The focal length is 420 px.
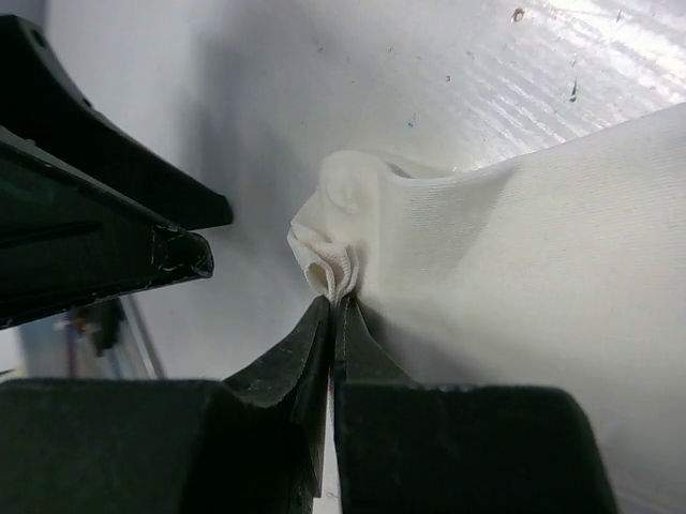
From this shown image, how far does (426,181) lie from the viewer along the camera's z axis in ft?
0.373

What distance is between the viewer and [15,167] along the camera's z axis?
0.378ft

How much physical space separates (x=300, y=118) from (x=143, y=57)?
0.170 metres

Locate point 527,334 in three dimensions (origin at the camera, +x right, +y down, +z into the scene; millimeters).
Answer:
(44, 20, 105)

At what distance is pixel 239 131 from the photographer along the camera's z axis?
187 millimetres

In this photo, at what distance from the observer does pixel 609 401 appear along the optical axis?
9.3 centimetres

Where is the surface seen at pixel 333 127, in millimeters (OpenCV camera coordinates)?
(-6, -44, 145)

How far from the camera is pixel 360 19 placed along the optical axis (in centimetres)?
13.2

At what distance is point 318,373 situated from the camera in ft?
0.270

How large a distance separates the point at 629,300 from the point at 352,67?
103mm

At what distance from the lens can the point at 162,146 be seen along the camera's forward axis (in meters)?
0.251

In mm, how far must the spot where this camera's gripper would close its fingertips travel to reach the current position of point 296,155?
60

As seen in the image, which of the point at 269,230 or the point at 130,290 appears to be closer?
the point at 130,290

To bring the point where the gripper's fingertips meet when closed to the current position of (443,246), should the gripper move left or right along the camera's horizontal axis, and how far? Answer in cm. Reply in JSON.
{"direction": "right", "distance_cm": 3.1}

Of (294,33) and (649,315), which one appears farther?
(294,33)

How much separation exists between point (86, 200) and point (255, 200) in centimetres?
7.1

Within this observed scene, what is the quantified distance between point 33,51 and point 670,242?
8.98 inches

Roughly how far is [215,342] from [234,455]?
0.198m

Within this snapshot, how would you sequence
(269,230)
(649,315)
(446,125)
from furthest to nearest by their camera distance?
(269,230) → (446,125) → (649,315)

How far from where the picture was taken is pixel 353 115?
138 mm

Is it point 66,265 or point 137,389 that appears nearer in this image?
point 137,389

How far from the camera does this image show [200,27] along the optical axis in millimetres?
203

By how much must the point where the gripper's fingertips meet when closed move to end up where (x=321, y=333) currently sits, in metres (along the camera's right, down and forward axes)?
(-0.003, 0.002, -0.041)

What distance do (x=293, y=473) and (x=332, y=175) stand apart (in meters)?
0.098

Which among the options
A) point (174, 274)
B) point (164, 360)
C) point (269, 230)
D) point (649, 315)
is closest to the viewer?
point (649, 315)

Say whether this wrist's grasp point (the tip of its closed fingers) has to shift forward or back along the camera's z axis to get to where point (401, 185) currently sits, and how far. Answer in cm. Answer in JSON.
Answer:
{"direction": "back", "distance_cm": 3.1}

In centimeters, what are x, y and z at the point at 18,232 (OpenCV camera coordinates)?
(-9.6, -0.6, 12.0)
